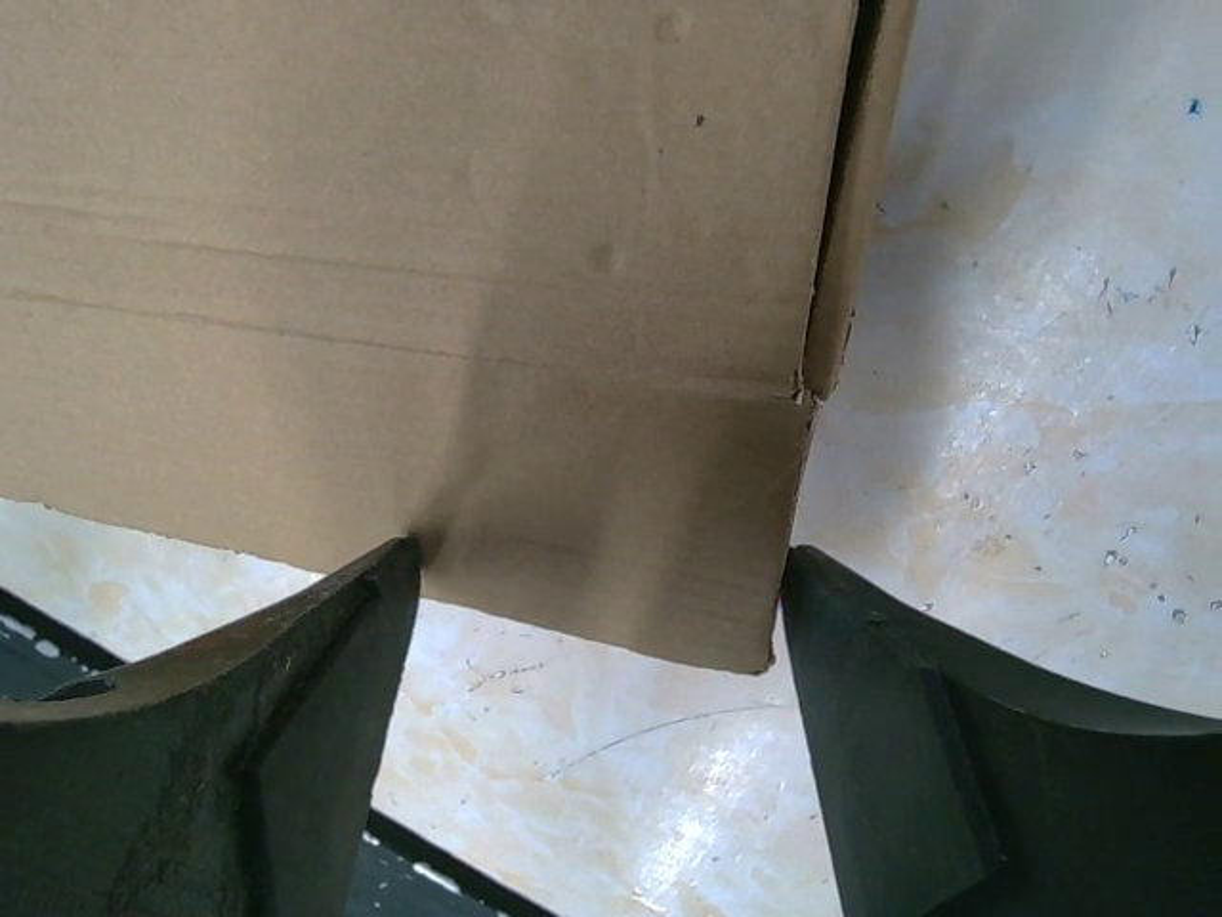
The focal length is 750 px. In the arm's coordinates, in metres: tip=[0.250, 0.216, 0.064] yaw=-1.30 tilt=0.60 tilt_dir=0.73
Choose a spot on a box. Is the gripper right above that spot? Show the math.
Box: pixel (455, 272)
Where the gripper would land: (592, 566)
Offset right in the image ≈ -0.020 m
Offset up in the image ≈ 0.058 m
Image right, in the arm's axes = (cos(yaw), sin(yaw)) = (cos(-1.30), sin(-1.30)) = (0.267, -0.964)
Image up, in the arm's axes = (-sin(yaw), cos(yaw)) = (0.964, 0.267)
Move = offset right × image right + offset up × image up = -0.020 × (0.267, -0.964) + 0.058 × (0.964, 0.267) = (0.051, 0.035) m
New position = tip + move = (0.250, 0.216) + (0.051, 0.035) = (0.301, 0.251) m
Length of the move = √(0.051² + 0.035²) = 0.062 m
Lined up (within 0.02 m)? 0.062 ≥ 0.02, so no
